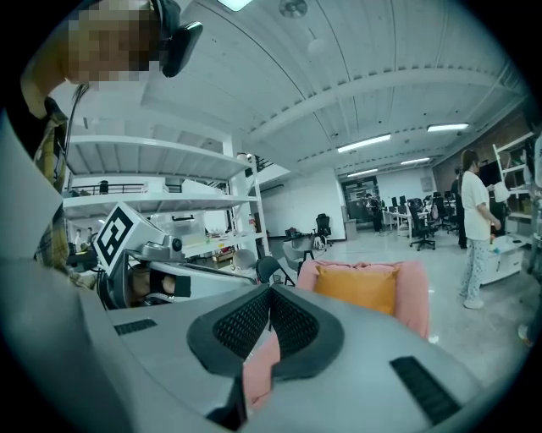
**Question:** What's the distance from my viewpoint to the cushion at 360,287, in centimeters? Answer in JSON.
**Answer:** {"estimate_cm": 43.9}

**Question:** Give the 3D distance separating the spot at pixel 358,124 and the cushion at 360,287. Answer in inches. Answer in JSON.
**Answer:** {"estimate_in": 127.0}

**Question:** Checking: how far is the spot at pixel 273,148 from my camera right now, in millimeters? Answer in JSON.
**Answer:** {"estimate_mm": 2913}

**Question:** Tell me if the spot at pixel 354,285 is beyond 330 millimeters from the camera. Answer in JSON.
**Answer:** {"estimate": true}

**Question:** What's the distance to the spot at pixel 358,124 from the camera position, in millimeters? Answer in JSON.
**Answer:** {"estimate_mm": 2051}

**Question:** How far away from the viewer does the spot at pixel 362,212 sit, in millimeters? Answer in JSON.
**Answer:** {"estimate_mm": 4801}

